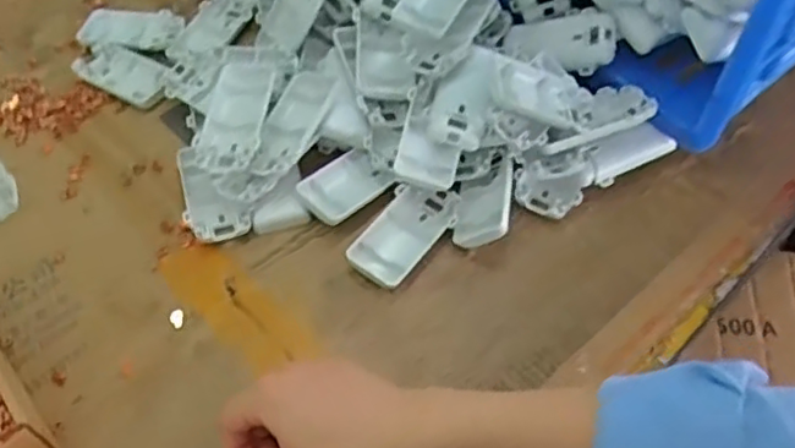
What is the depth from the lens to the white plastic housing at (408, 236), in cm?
56.8
